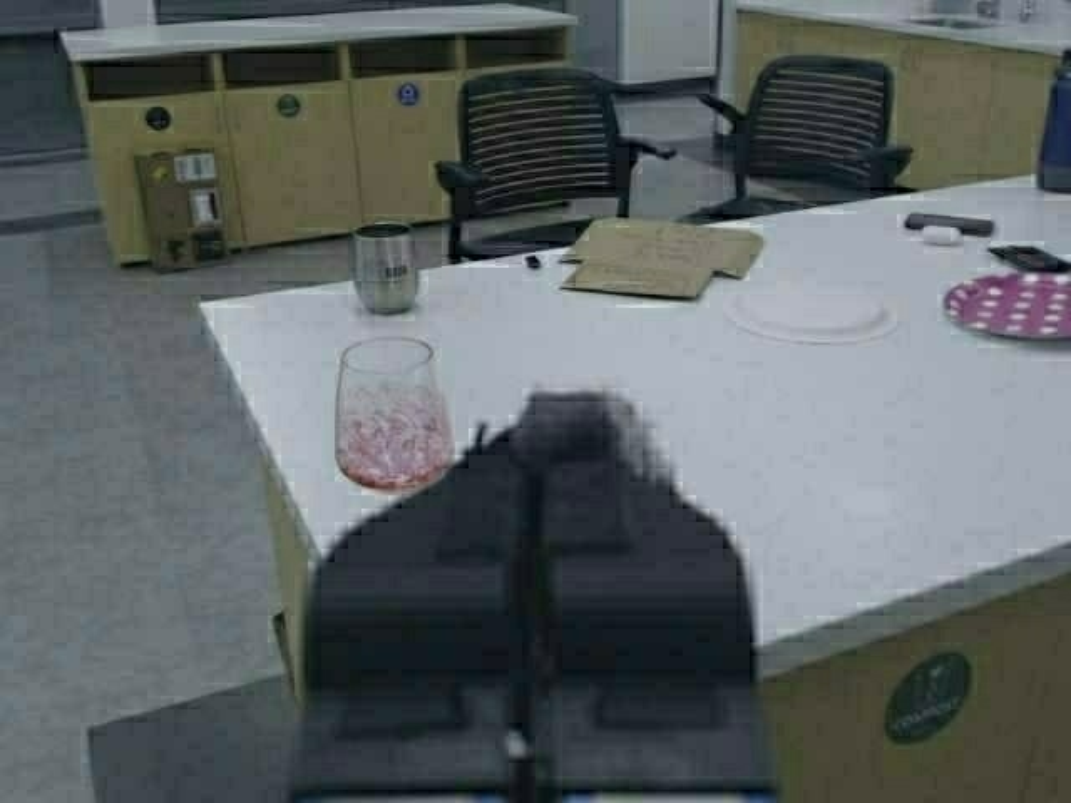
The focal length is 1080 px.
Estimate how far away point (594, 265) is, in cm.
147.2
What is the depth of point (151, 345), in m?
3.402
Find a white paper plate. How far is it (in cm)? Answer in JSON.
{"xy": [782, 313], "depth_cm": 132.0}
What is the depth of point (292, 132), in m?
4.067
